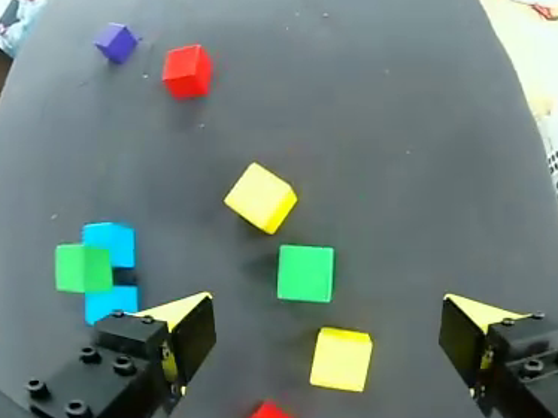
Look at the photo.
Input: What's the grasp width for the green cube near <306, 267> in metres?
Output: roughly 0.030 m
